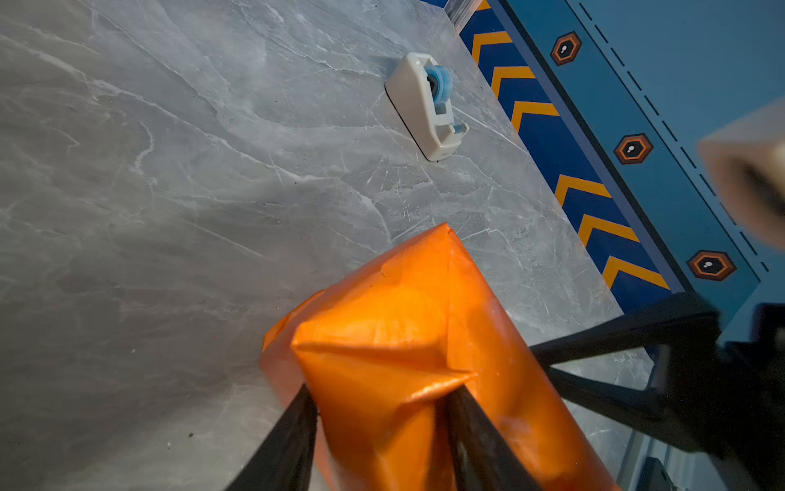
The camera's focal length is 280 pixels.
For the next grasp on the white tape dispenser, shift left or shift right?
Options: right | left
right
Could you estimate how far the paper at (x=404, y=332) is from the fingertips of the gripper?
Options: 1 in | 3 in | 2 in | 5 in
1 in
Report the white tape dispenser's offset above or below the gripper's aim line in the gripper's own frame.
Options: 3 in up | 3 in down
3 in up
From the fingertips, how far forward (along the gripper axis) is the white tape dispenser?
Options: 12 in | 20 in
12 in
